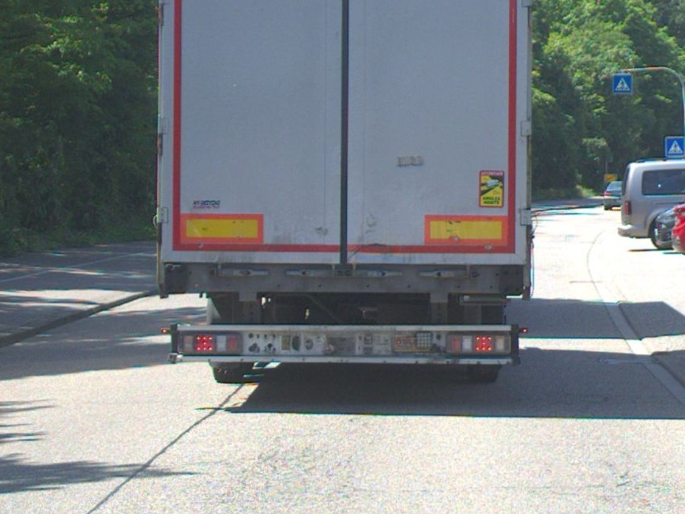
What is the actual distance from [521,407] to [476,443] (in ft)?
7.90

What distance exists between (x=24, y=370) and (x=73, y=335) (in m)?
5.35

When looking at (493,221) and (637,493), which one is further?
(493,221)

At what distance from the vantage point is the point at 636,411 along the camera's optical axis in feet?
61.0

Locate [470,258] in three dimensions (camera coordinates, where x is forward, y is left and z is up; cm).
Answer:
(2035, -97, -1)

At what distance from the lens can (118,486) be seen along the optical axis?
13.9m

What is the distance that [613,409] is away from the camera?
62.0ft

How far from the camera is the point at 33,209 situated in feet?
184

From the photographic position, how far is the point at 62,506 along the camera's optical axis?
13.1 meters

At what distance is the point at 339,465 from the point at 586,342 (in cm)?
1175

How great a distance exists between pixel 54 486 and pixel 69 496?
58cm

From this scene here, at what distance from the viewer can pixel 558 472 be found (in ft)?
47.7

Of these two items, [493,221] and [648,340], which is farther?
[648,340]

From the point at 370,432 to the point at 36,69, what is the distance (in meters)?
35.2

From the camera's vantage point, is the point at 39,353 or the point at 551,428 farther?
the point at 39,353

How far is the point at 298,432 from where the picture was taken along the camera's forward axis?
17.0 meters

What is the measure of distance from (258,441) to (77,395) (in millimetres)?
4539

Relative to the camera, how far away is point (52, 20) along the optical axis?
175ft

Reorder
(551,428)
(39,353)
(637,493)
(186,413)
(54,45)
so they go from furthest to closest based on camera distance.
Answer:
(54,45)
(39,353)
(186,413)
(551,428)
(637,493)

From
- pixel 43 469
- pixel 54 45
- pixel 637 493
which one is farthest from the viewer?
pixel 54 45

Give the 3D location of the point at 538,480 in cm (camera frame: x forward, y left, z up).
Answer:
(1413, -102, -116)

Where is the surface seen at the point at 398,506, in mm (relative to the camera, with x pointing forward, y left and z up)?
(12922, -268, -1180)

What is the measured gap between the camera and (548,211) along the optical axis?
1796 centimetres
